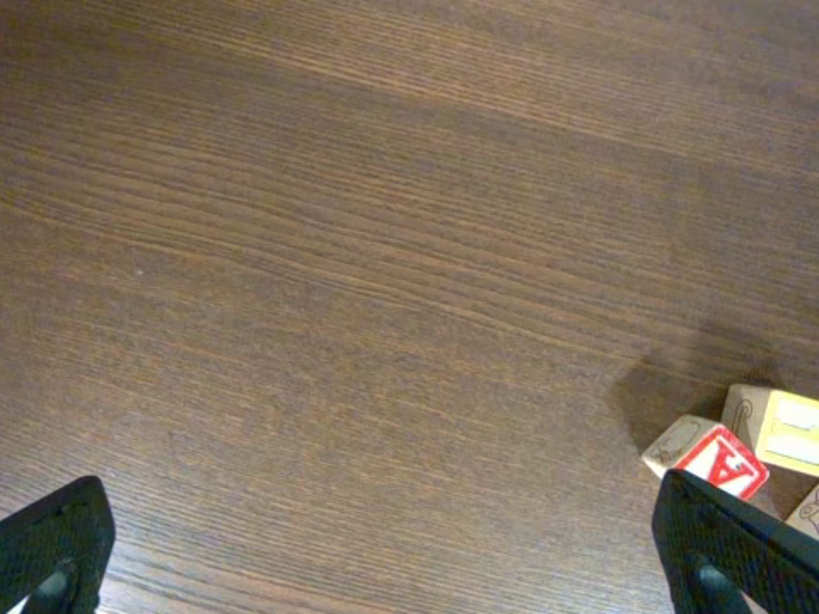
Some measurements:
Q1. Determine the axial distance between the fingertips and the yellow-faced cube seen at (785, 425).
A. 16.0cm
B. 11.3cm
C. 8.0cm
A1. B

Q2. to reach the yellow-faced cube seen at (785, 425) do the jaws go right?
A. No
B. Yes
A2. B

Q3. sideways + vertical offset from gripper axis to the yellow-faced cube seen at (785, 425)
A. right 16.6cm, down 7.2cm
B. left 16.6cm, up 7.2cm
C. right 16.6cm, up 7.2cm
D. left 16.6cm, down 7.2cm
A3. A

